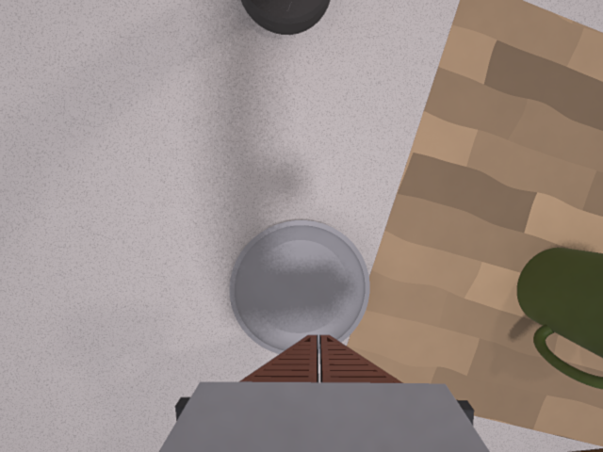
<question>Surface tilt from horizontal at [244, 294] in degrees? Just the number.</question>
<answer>20</answer>
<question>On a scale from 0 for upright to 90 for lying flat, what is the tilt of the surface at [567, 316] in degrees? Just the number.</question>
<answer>2</answer>
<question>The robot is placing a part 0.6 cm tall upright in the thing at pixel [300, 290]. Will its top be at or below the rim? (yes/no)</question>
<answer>yes</answer>
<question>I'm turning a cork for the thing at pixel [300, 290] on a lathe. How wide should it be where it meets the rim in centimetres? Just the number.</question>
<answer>13.3</answer>
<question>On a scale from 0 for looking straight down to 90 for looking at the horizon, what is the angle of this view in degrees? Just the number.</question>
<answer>7</answer>
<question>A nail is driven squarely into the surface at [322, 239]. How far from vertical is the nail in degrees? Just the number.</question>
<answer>18</answer>
